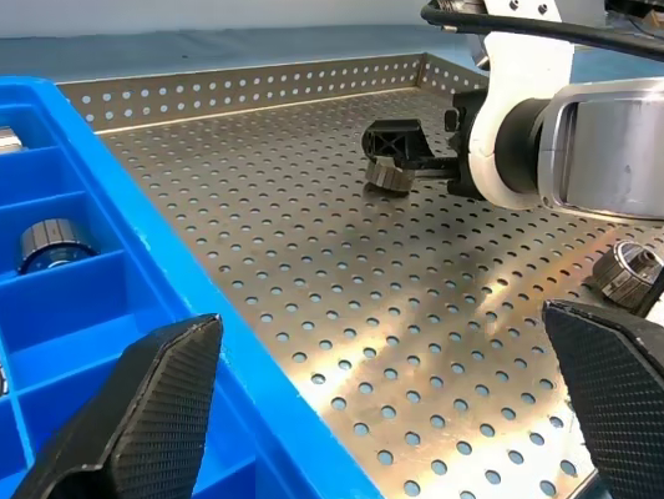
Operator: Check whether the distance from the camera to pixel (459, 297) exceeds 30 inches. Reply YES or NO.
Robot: NO
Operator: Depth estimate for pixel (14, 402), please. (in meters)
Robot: 0.139 meters
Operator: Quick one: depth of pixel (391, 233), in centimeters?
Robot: 31.9 centimeters
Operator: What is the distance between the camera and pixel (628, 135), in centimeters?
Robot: 18.8 centimeters
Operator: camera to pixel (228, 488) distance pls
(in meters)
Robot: 0.132 meters
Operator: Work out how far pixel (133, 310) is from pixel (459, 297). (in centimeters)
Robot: 17.0 centimeters
